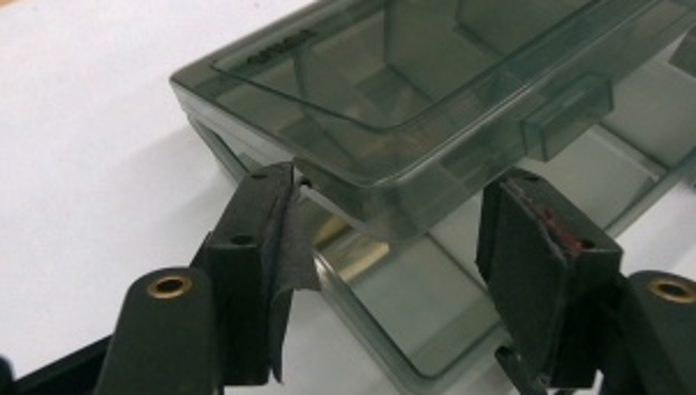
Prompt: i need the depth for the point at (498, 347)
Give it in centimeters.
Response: ~14 cm

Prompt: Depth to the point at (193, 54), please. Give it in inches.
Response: ~10 in

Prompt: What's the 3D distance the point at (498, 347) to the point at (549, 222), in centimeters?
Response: ~7 cm

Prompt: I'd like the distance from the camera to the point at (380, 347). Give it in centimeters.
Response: ~13 cm

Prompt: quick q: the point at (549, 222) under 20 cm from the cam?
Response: yes

